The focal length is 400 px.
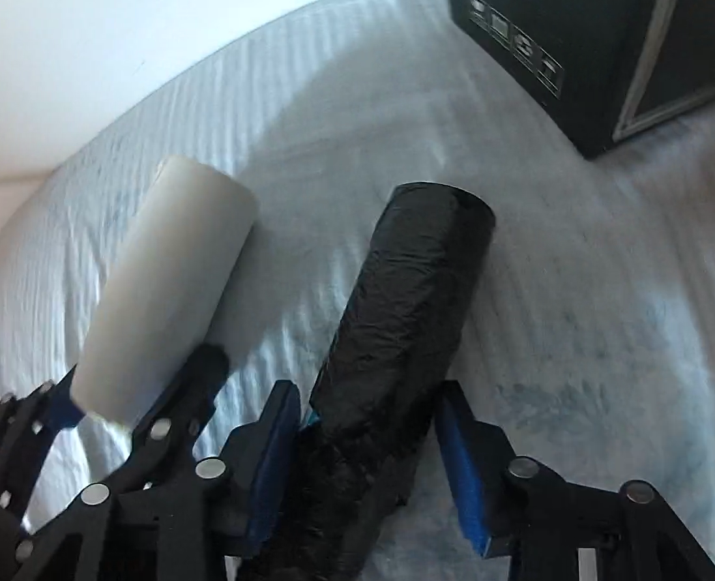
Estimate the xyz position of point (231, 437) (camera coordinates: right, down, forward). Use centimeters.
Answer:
(-3.0, 3.5, 8.9)

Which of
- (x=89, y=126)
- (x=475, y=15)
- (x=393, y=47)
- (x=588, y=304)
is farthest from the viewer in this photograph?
(x=89, y=126)

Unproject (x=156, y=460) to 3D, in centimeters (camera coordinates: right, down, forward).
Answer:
(-5.6, 4.7, 9.4)

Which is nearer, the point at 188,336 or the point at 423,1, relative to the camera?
the point at 188,336

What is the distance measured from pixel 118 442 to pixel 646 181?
24.5 centimetres

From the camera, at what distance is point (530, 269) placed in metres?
0.124

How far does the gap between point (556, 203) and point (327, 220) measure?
0.279 feet

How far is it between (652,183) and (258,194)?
0.526ft

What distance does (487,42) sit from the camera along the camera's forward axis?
148 millimetres

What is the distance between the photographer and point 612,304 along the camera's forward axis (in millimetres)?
113

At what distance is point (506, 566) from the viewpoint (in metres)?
0.099

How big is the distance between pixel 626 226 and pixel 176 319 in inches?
6.29

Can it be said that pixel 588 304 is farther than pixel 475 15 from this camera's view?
No

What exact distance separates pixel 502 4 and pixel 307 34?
0.375 feet

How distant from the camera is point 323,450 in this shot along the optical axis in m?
0.094

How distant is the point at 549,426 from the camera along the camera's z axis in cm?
10.9

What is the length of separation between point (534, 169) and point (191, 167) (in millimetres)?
125

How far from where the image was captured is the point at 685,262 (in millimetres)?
108

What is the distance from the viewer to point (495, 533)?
6.0 centimetres

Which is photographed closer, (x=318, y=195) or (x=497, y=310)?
(x=497, y=310)

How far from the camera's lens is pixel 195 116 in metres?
0.194

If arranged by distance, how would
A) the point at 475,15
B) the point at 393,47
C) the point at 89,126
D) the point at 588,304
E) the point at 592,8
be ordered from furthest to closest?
the point at 89,126 → the point at 393,47 → the point at 475,15 → the point at 588,304 → the point at 592,8

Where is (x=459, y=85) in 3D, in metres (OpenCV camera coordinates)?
(0.043, -0.088, 0.153)
